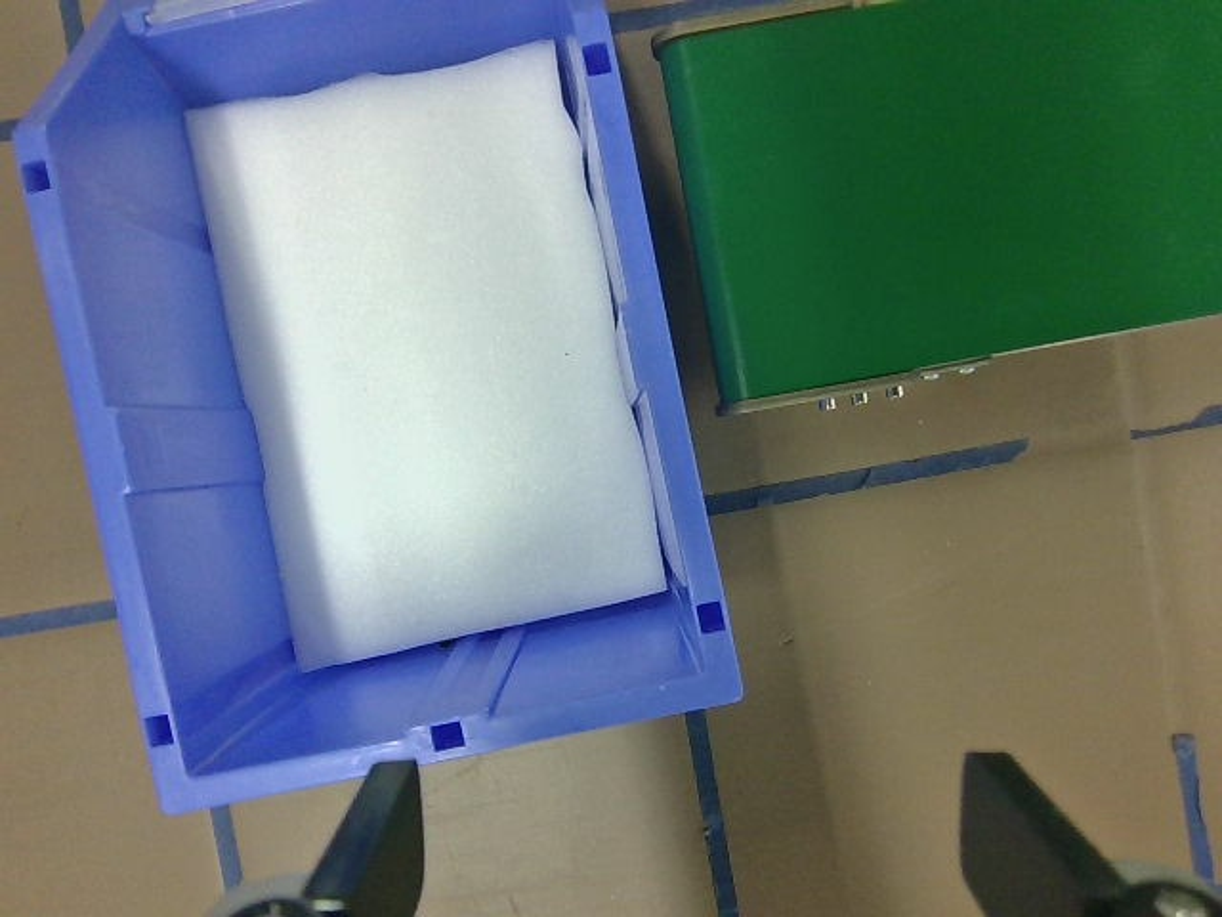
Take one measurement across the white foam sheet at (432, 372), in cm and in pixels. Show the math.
True span ≈ 25.2 cm
Endpoints: (371, 76), (485, 629)
Apparent span = sqrt((485 - 371)^2 + (629 - 76)^2) = 565 px
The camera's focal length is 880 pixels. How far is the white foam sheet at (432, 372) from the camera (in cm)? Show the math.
Depth = focal length * true span / apparent span = 880 * 25.2 / 565 = 39.2 cm
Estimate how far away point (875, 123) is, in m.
0.36
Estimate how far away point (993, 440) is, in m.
0.43
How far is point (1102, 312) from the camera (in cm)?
36.1
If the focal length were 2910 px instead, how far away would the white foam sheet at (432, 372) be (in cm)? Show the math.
Depth = focal length * true span / apparent span = 2910 * 25.2 / 565 = 129.8 cm
